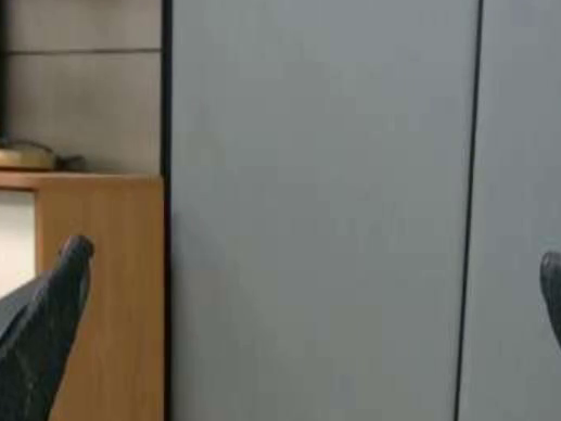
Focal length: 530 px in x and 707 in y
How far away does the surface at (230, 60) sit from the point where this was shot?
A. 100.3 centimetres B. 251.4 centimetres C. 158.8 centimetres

A. 100.3 centimetres

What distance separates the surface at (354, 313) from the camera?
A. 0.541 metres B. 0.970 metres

B. 0.970 metres

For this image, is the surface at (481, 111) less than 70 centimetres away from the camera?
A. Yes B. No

B. No

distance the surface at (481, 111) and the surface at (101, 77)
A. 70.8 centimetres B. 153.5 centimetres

A. 70.8 centimetres

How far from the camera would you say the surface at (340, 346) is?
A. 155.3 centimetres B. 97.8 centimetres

B. 97.8 centimetres

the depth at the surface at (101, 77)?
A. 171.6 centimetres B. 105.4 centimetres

B. 105.4 centimetres

